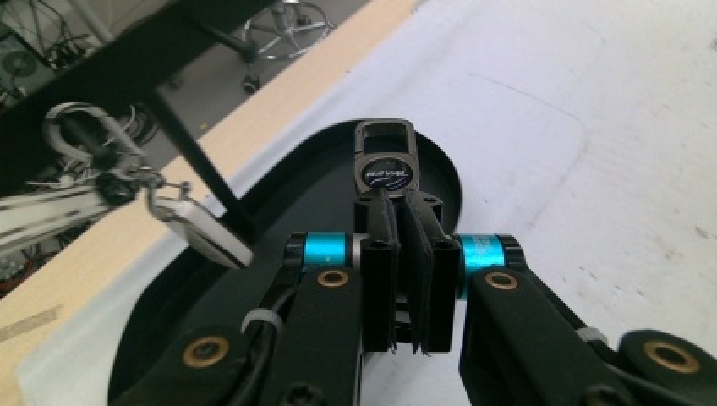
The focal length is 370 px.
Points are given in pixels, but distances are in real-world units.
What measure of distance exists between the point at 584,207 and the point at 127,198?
1.033 ft

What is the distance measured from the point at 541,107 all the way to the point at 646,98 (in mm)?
96

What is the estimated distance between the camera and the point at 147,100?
0.170 m

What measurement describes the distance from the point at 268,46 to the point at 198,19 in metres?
1.307

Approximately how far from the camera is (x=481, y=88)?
0.371m

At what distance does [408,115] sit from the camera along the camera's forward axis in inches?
14.23

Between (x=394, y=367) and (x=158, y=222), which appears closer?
(x=394, y=367)

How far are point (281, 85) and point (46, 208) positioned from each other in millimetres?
318

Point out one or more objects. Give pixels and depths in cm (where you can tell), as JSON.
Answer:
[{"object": "small dark tag", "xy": [386, 159]}, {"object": "black oval tray", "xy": [254, 279], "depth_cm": 29.0}]

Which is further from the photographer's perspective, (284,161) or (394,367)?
(284,161)

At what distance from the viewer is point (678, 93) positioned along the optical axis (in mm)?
342

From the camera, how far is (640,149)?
31.6 cm

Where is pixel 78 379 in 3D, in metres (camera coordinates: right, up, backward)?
(-0.206, -0.130, -0.268)

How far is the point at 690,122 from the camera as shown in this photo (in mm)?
325

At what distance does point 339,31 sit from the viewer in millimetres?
468

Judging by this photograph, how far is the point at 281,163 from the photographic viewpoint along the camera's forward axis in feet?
1.034

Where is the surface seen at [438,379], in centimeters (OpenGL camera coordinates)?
(5.3, -11.7, -24.3)

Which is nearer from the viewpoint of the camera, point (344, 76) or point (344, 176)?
point (344, 176)
